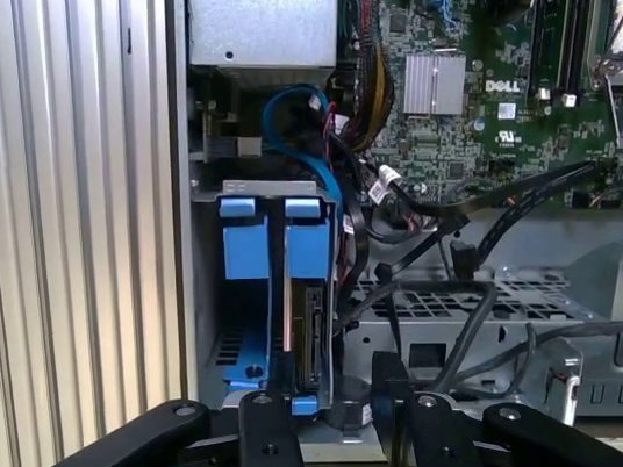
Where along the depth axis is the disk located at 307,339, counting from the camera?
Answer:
0.240 meters.
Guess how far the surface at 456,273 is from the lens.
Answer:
0.367 meters.
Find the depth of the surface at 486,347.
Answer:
0.302 meters.
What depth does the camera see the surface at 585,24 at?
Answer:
0.331 meters.
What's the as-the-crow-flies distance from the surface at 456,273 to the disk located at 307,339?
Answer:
0.174 meters.
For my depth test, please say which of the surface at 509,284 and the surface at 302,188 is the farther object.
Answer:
The surface at 509,284.
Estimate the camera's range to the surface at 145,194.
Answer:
0.365 meters.
